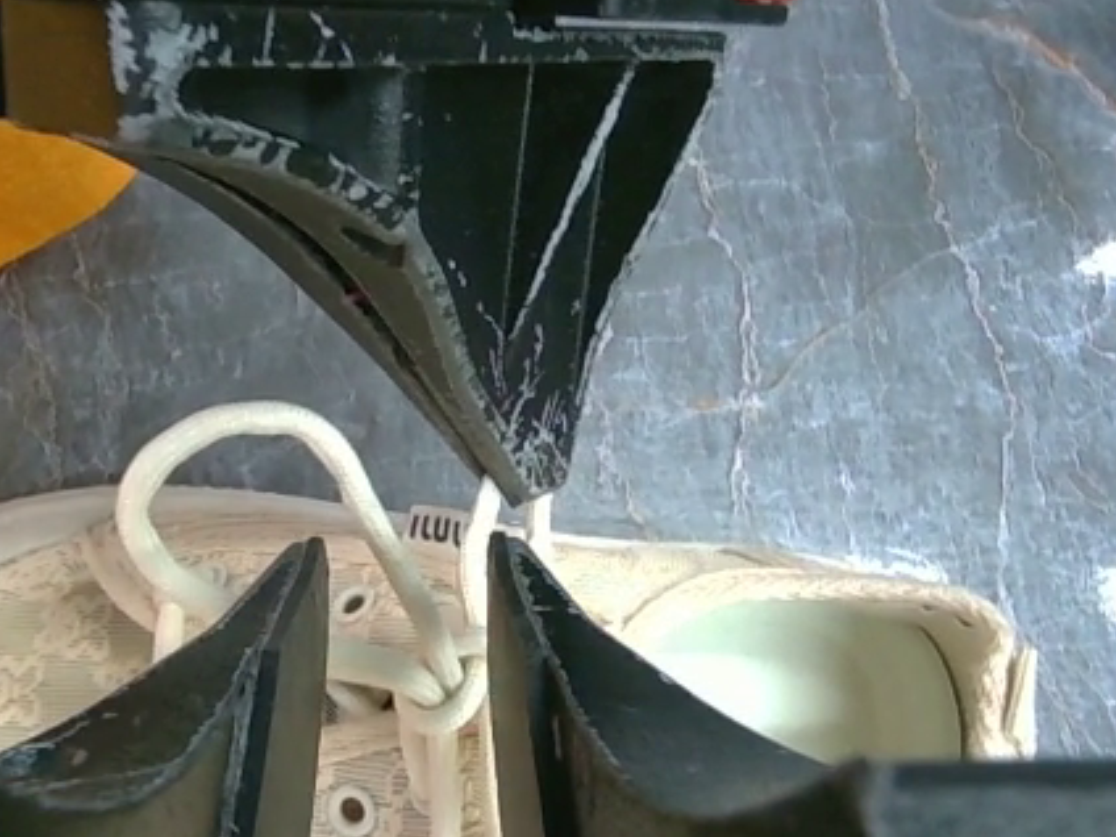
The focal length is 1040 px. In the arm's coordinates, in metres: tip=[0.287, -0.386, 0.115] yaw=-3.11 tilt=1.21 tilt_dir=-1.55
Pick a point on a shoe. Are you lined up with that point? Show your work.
Shoe: at (1, 617)
Going straight down, the gripper lands at: (406, 597)
Gap right in the image ~ -0.079 m
Gap up in the image ~ 0.001 m
Image right, in the arm's axes = (cos(yaw), sin(yaw)) = (cos(-3.11), sin(-3.11)) = (-1.000, -0.032)
Image up, in the arm's axes = (-sin(yaw), cos(yaw)) = (0.032, -1.000)
Move = gap right * image right + gap up * image up = -0.079 * (-1.000, -0.032) + 0.001 * (0.032, -1.000) = (0.079, 0.002) m
New position = tip + move = (0.287, -0.386) + (0.079, 0.002) = (0.366, -0.384) m
Distance to move = sqrt(0.079**2 + 0.002**2) = 0.079 m
Lined up (within 0.02 m)? 0.079 >= 0.02, so no
